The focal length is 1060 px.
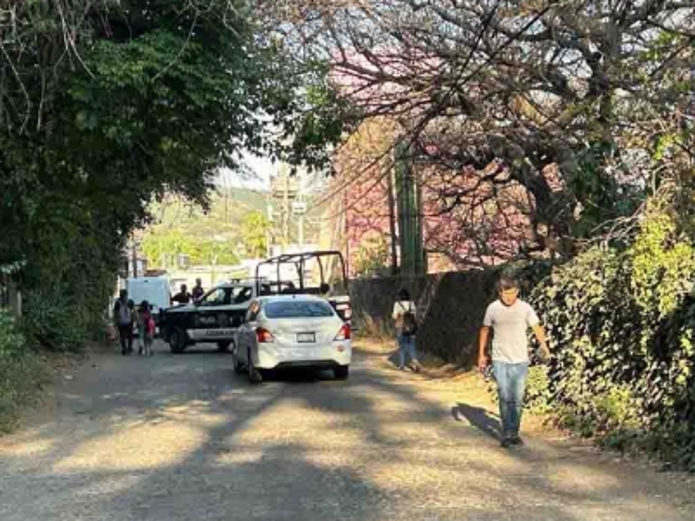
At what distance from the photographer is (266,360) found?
1812 centimetres

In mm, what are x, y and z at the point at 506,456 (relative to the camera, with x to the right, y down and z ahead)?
(1586, 1951, 10547)

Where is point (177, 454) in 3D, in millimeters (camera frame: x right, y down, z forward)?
(-1734, 1981, 10705)

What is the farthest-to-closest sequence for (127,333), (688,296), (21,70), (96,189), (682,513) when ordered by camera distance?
(127,333)
(96,189)
(21,70)
(688,296)
(682,513)

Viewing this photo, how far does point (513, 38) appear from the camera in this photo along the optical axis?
13.3m

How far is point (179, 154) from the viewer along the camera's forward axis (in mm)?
16075

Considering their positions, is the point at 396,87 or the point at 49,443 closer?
the point at 49,443

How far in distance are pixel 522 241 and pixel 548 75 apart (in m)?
5.41

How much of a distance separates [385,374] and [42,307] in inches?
356

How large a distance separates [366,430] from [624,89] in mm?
6342

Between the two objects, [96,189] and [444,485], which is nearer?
[444,485]

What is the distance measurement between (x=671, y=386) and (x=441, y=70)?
24.0 ft

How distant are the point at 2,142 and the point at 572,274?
26.1ft

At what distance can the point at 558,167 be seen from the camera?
57.0 ft

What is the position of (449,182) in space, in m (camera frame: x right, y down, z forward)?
(2.05, -1.57, 21.40)

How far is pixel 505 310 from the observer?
437 inches

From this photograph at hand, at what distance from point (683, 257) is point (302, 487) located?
431 centimetres

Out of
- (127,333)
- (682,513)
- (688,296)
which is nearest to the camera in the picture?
(682,513)

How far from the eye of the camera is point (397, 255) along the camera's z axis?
3430 centimetres

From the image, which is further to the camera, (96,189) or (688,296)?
(96,189)

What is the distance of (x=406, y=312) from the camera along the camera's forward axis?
69.6 feet

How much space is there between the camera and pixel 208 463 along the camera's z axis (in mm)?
10179

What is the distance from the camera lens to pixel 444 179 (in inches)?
828
